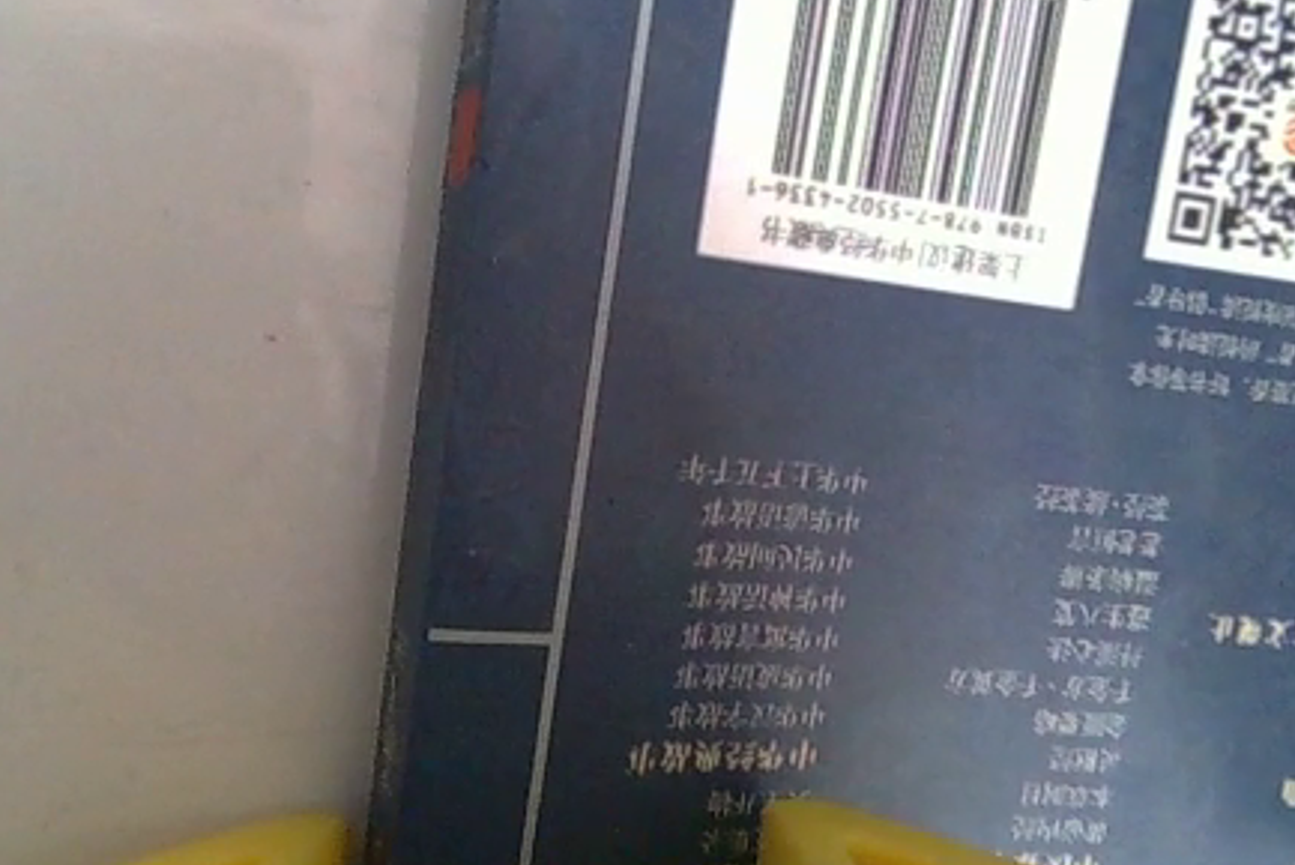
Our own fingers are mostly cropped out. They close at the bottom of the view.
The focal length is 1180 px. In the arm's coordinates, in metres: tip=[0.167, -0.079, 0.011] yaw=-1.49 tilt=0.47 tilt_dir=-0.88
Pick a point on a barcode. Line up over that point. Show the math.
Barcode: pixel (916, 67)
Going straight down, the gripper lands at: (556, 861)
Gap right in the picture ≈ 0.026 m
Gap up in the picture ≈ 0.061 m
Picture right, in the arm's axes = (cos(yaw), sin(yaw)) = (cos(-1.49), sin(-1.49)) = (0.081, -0.997)
Picture up, in the arm's axes = (-sin(yaw), cos(yaw)) = (0.997, 0.081)
Move = gap right × picture right + gap up × picture up = 0.026 × (0.081, -0.997) + 0.061 × (0.997, 0.081) = (0.063, -0.021) m
New position = tip + move = (0.167, -0.079) + (0.063, -0.021) = (0.230, -0.100) m
Distance to move = √(0.063² + (-0.021)²) = 0.066 m
Lined up before moving (within 0.02 m)? 0.066 ≥ 0.02, so no
